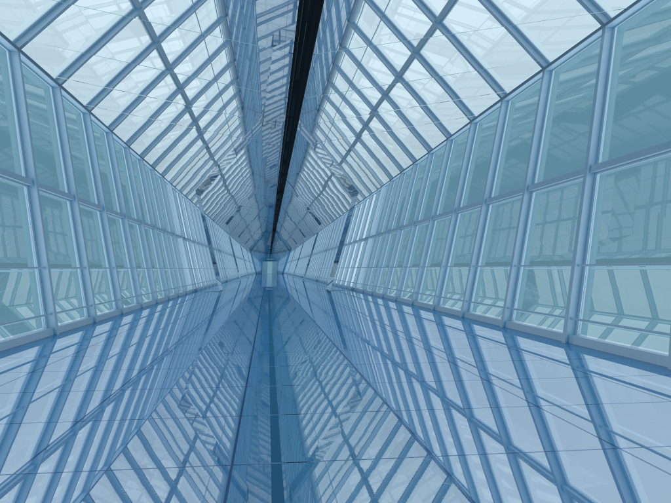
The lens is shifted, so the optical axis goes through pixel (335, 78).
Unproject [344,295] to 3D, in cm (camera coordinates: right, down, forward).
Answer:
(32, 778, 1994)

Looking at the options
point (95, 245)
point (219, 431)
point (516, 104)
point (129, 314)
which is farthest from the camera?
point (516, 104)

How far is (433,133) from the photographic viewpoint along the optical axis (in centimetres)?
1487

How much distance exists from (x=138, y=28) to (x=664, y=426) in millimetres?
6763

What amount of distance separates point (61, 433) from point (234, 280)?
135 feet

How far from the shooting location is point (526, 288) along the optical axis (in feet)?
97.3

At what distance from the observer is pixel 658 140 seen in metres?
41.7

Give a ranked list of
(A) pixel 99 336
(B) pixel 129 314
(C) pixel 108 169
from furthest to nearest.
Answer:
(C) pixel 108 169 → (B) pixel 129 314 → (A) pixel 99 336

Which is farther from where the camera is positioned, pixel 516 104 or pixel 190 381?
pixel 516 104

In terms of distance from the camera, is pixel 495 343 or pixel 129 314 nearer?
pixel 495 343

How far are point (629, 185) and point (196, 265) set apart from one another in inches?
1194

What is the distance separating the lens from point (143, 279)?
25276 millimetres

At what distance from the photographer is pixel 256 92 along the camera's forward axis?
912cm

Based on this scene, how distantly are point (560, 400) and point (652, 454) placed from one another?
4.04 ft

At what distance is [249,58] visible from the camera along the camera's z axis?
303 inches

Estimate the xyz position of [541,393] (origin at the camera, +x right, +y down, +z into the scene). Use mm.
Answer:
(1569, 2396, 4223)

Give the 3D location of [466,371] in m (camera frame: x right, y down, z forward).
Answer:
(1.21, 2.70, 5.12)

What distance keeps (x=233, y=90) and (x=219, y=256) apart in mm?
36592

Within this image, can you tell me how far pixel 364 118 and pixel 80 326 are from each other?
6286mm

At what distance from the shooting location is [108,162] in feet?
94.5

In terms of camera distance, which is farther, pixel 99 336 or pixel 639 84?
pixel 639 84

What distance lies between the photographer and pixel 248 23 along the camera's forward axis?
6594mm

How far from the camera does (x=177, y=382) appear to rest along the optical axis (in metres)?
4.70
